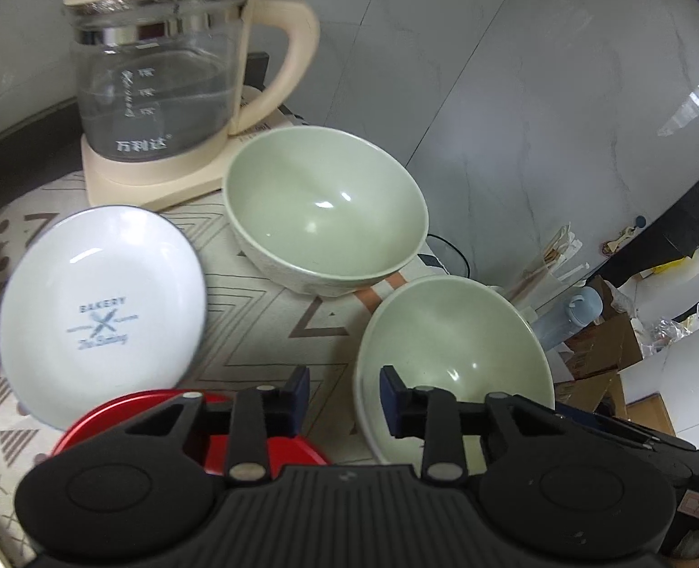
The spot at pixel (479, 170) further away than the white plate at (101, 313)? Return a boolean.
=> true
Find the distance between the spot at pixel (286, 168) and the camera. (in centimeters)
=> Maybe 26.9 centimeters.
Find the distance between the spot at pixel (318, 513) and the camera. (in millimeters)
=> Roughly 47 millimeters.
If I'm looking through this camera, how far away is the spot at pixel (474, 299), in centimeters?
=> I'd say 23.2 centimeters.
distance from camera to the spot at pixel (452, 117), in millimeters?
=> It's 783 millimeters away.
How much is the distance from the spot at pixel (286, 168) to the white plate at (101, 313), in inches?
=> Around 7.5 inches.
